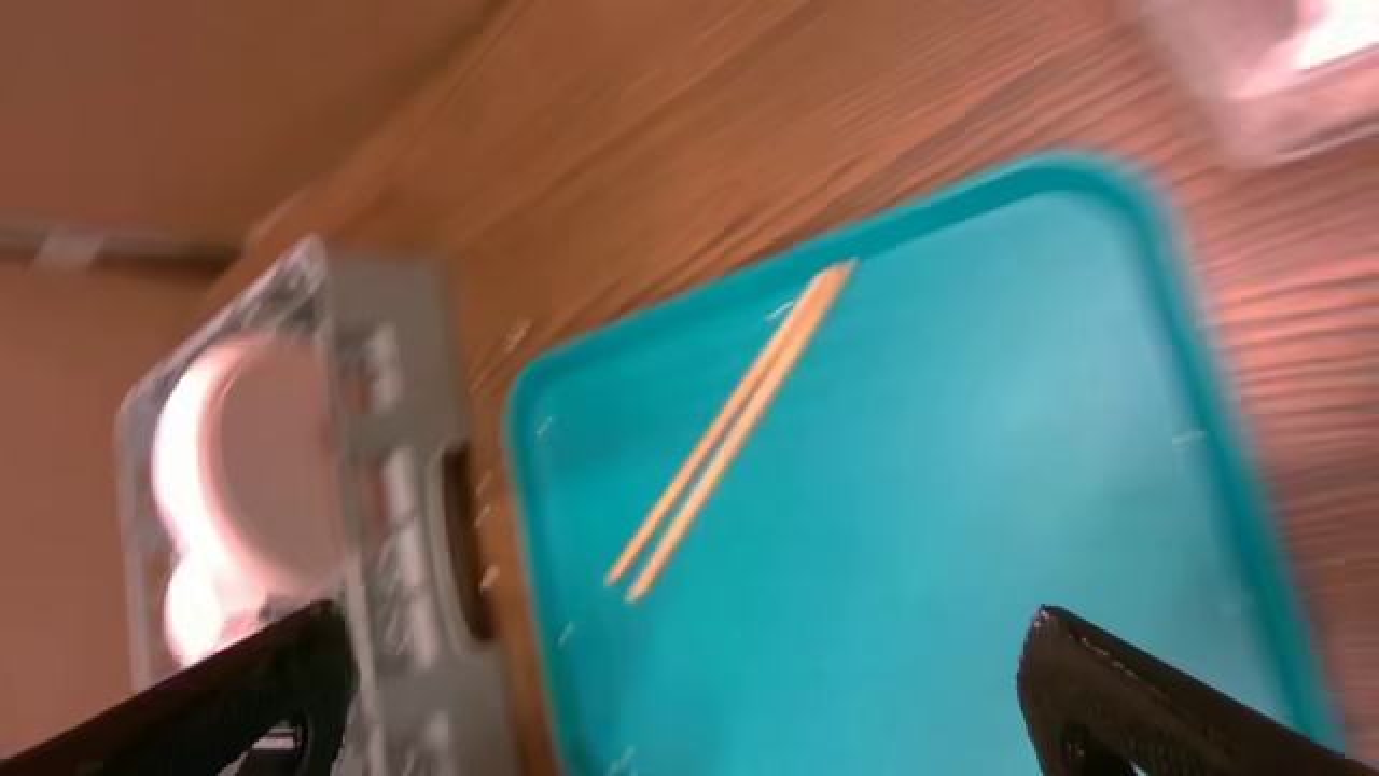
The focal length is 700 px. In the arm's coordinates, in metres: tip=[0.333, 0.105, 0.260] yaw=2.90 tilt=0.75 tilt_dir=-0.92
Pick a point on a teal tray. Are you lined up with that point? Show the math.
Teal tray: at (994, 470)
Where the gripper would land, going straight down: (1038, 471)
Error right in the picture ≈ -0.018 m
Error up in the picture ≈ -0.001 m
Picture right, in the arm's axes = (cos(yaw), sin(yaw)) = (cos(2.90), sin(2.90)) = (-0.971, 0.239)
Picture up, in the arm's axes = (-sin(yaw), cos(yaw)) = (-0.239, -0.971)
Move = error right * picture right + error up * picture up = -0.018 * (-0.971, 0.239) + (-0.001) * (-0.239, -0.971) = (0.018, -0.003) m
Goal = tip + move = (0.333, 0.105) + (0.018, -0.003) = (0.351, 0.102) m
Length of the move = sqrt(0.018^2 + (-0.003)^2) = 0.018 m
Lined up (within 0.02 m)? 0.018 < 0.02, so yes
